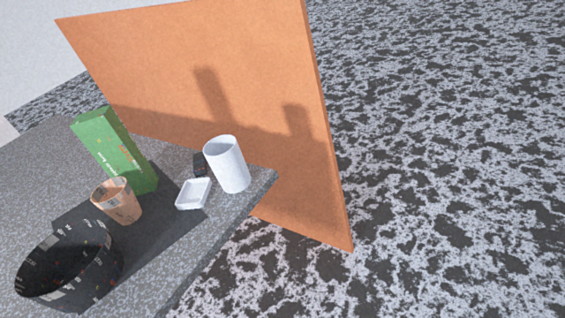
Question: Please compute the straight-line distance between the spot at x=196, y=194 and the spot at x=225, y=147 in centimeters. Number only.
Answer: 14.3

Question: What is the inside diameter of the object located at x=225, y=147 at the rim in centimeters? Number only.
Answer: 7.6

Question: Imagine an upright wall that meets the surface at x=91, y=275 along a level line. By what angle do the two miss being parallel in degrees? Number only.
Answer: 9

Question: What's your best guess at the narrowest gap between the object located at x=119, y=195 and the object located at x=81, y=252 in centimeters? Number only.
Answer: 3.7

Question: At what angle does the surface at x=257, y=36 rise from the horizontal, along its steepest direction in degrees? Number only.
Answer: 90

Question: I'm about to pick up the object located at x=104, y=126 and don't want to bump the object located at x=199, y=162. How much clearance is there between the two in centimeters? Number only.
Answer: 11.1

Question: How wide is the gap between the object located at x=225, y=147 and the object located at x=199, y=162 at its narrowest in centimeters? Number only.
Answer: 6.9

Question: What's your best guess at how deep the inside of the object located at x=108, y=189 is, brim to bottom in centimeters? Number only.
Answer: 9.5

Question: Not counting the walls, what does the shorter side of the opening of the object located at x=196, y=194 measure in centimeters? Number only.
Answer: 6.3

